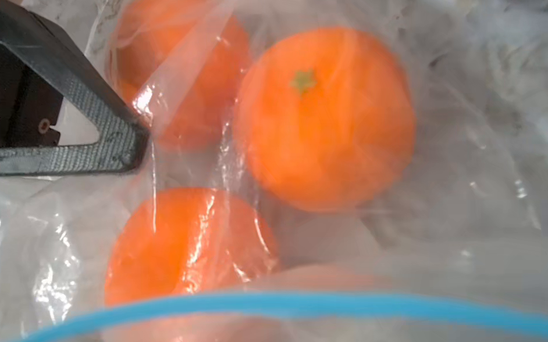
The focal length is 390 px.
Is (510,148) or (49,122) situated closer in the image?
(49,122)

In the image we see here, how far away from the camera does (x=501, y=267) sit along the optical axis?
6.45 inches

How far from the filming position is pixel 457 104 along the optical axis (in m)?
0.19

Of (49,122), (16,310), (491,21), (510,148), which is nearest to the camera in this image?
(49,122)

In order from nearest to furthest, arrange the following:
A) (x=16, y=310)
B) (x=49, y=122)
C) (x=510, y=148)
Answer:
(x=49, y=122)
(x=510, y=148)
(x=16, y=310)

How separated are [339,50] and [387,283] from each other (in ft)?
0.29

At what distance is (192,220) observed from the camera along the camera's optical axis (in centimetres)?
15.1

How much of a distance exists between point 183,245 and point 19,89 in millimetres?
84

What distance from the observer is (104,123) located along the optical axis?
122 mm

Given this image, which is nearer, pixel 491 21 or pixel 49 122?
pixel 49 122

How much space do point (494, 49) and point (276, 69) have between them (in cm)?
10.3

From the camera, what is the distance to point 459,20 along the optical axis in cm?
20.4

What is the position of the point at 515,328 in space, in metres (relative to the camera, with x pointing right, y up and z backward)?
(0.080, -0.050, -0.156)

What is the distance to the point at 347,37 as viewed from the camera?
155 millimetres

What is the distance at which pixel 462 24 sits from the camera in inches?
7.97

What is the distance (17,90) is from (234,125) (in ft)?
0.28

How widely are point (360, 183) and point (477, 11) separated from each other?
0.355 ft

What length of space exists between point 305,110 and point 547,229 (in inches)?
3.77

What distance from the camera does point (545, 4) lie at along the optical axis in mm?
183

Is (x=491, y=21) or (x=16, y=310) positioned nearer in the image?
(x=491, y=21)

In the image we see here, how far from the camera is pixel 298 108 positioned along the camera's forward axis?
0.482 ft

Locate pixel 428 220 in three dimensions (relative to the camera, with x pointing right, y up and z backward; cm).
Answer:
(6.0, -1.9, -17.6)

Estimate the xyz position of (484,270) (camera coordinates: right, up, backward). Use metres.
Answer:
(0.075, -0.034, -0.165)
